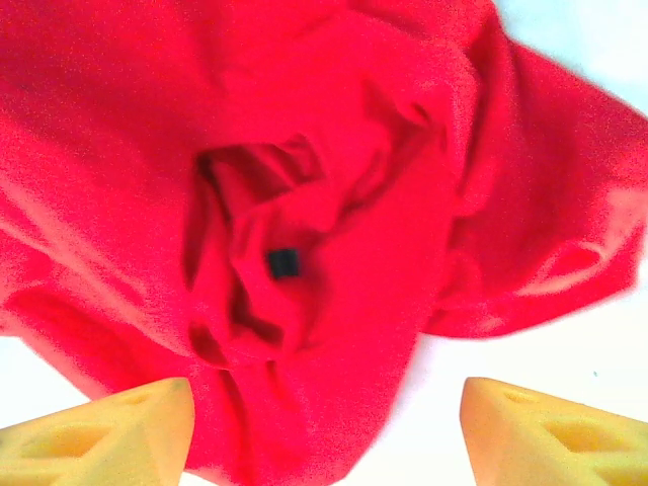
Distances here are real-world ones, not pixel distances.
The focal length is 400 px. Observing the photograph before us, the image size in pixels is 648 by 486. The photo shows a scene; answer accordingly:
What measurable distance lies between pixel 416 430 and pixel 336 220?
0.112 m

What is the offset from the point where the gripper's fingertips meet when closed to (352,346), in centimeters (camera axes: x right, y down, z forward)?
(1.4, 1.4, 10.5)

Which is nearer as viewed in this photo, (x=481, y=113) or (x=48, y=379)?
(x=481, y=113)

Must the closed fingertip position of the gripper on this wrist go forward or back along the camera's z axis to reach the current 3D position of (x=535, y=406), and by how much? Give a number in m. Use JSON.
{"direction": "back", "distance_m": 0.019}

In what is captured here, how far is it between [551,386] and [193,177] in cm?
19.9

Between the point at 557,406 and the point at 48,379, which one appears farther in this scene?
the point at 48,379

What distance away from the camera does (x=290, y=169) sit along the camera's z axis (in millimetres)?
225

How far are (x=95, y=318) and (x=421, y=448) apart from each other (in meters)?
0.187

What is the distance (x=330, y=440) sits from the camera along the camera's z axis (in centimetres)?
20.4

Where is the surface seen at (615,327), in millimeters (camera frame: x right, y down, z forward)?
(122, 34, 165)

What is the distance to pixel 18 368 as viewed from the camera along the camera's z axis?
13.41 inches

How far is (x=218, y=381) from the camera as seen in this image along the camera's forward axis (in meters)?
0.227

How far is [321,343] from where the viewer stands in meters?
0.202

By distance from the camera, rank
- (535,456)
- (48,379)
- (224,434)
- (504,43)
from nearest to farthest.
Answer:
(535,456) → (504,43) → (224,434) → (48,379)

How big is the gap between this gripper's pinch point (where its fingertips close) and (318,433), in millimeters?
128

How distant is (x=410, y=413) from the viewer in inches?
7.65

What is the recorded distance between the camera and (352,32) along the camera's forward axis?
205 millimetres

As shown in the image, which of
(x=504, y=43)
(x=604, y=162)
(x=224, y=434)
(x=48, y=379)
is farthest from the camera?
(x=48, y=379)

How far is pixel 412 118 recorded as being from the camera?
0.201 metres

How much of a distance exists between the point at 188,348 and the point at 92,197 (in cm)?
8.8

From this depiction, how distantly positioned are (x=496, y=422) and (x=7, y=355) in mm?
422

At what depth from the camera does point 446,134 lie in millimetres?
192

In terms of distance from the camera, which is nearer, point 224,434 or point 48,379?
point 224,434

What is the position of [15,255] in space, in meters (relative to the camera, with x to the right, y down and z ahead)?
(-0.160, 0.004, 0.204)

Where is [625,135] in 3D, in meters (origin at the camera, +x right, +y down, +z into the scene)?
(0.131, -0.049, 0.171)

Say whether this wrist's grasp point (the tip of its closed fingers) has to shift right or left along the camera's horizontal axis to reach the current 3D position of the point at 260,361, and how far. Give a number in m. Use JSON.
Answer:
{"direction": "left", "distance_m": 0.034}

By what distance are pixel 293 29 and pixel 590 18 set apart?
0.147 metres
